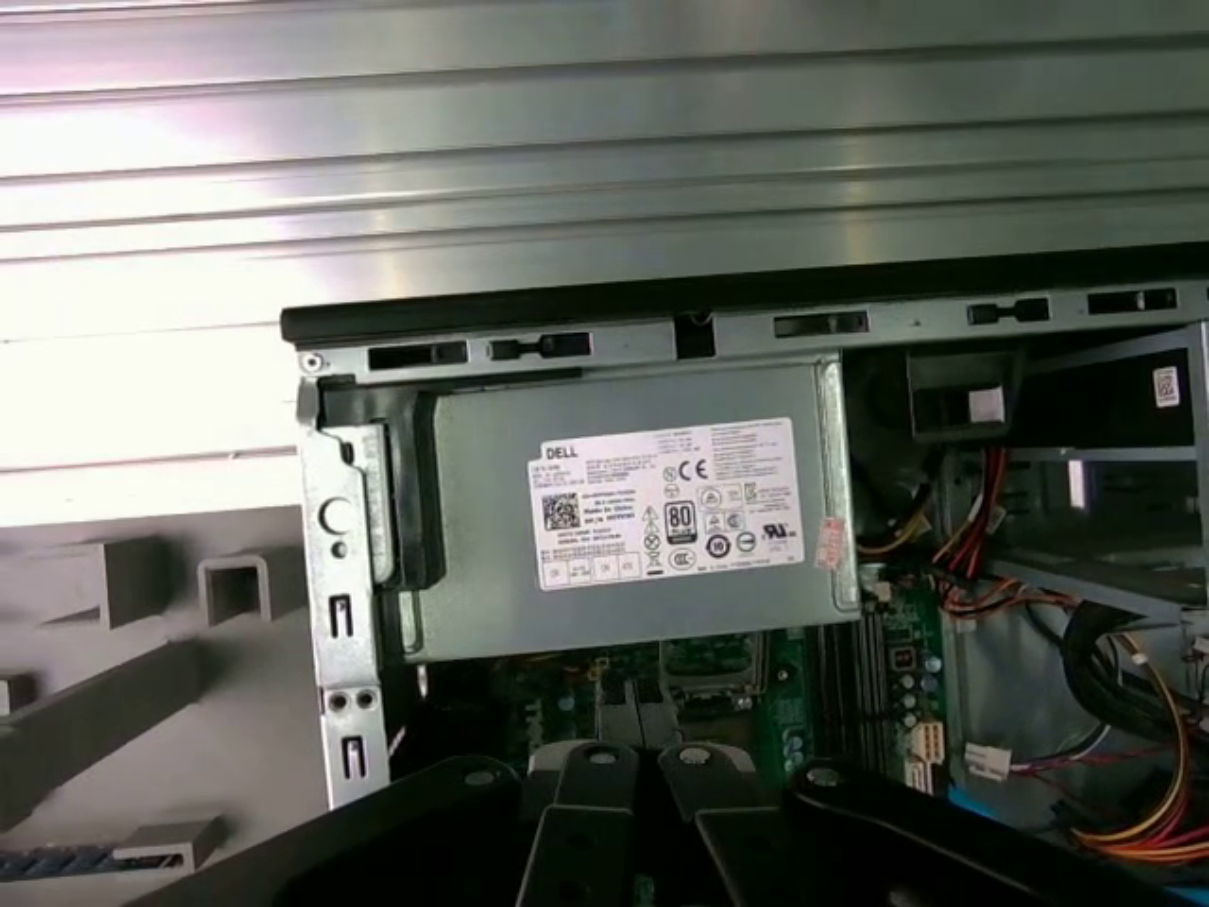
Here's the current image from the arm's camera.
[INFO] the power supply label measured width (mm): 43
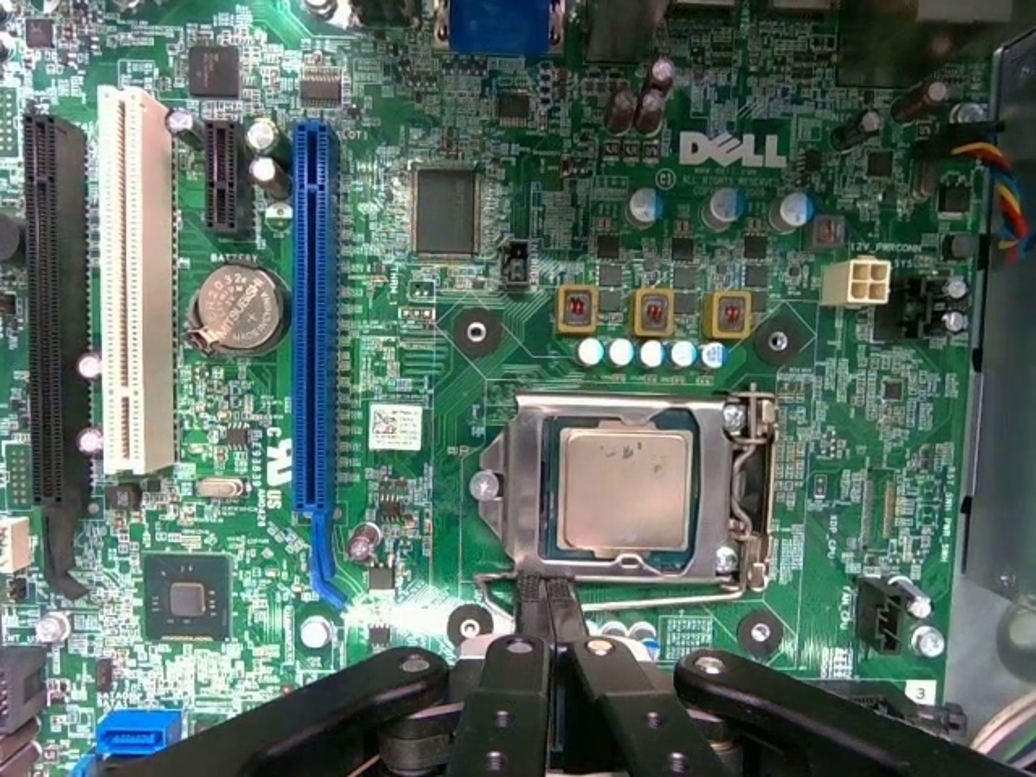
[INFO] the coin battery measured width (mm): 23
